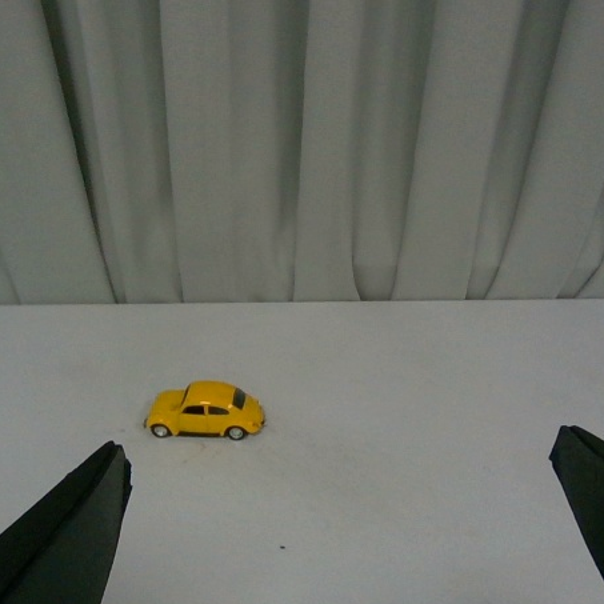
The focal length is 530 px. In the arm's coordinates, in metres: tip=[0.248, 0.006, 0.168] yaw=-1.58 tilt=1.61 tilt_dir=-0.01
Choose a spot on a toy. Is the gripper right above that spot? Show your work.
Toy: pixel (206, 412)
Spot straight below the gripper: below the image
Error right in the image: about -0.074 m
Error up in the image: about 0.295 m
Image right, in the arm's axes = (cos(yaw), sin(yaw)) = (cos(-1.58), sin(-1.58)) = (-0.009, -1.000)
Image up, in the arm's axes = (-sin(yaw), cos(yaw)) = (1.000, -0.009)
Move = error right * image right + error up * image up = -0.074 * (-0.009, -1.000) + 0.295 * (1.000, -0.009) = (0.296, 0.071) m
New position = tip + move = (0.248, 0.006) + (0.296, 0.071) = (0.544, 0.077) m
Distance to move = sqrt(0.296^2 + 0.071^2) = 0.304 m
Lined up (within 0.02 m)? 0.304 >= 0.02, so no
